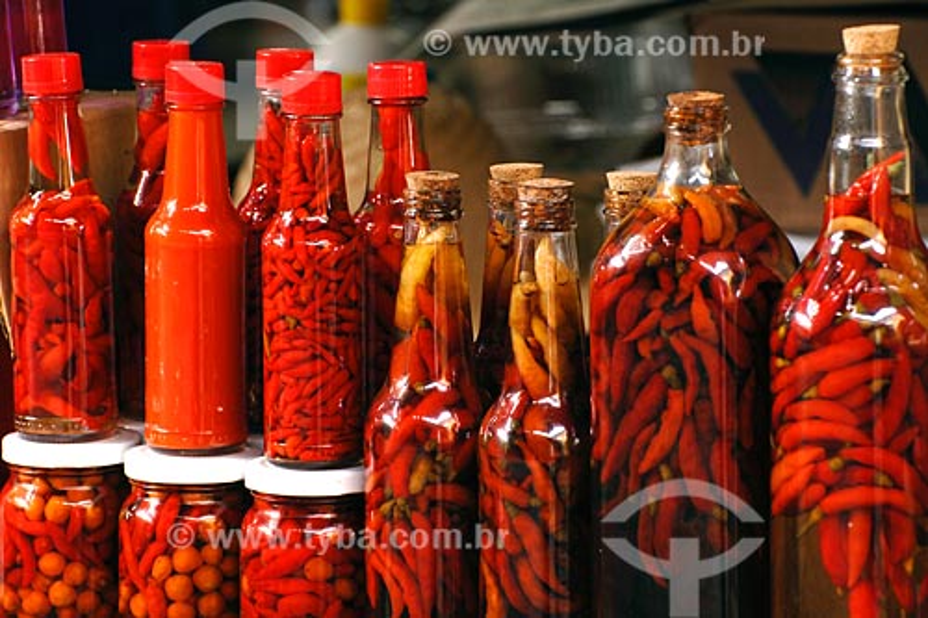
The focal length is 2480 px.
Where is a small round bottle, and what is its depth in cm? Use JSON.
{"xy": [180, 533], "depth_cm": 117.3}
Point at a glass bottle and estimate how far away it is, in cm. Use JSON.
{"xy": [314, 290], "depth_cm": 113.4}
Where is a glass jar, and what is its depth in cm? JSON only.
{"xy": [683, 375], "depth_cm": 105.5}
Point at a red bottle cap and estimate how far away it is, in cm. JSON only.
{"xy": [52, 73], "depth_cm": 117.9}
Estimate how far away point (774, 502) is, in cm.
105.1
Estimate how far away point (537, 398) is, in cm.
108.5
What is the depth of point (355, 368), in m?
1.148
